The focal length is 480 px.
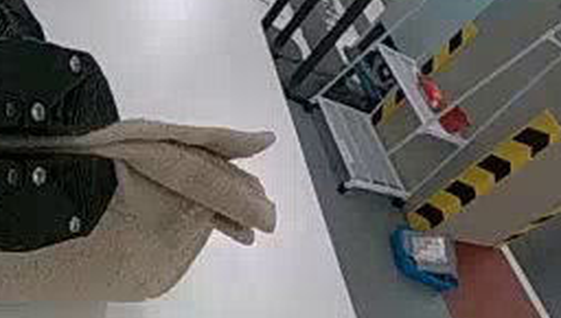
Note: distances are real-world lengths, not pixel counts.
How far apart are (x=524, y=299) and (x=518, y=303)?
0.116 metres

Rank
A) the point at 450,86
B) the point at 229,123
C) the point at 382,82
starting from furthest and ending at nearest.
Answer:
1. the point at 382,82
2. the point at 450,86
3. the point at 229,123

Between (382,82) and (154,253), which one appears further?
(382,82)

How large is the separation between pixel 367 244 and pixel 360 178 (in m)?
0.303

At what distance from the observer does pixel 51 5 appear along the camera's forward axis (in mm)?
489

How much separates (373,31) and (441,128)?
1.019 m

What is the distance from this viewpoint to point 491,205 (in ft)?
7.498

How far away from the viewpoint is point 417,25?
2.471m

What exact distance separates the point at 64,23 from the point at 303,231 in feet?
1.078

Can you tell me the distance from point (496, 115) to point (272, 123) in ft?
5.568

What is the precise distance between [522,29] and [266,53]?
1.800m

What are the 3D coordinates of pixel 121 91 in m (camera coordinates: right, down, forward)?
(-0.159, -0.068, 0.474)

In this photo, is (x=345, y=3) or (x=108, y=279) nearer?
(x=108, y=279)

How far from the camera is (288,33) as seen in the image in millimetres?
2579

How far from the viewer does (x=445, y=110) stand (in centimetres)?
189.9

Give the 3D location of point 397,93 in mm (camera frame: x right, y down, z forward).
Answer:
(630, -354, 2544)

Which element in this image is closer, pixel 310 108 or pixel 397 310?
pixel 397 310

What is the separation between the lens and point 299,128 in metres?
2.303

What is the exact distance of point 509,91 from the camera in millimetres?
2029

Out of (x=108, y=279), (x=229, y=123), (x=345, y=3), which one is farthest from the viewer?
(x=345, y=3)

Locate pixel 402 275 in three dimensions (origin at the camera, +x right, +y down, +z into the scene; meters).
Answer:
(0.522, 0.497, 2.056)

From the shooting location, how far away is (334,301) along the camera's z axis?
18.23 inches

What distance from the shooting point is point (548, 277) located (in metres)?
3.015
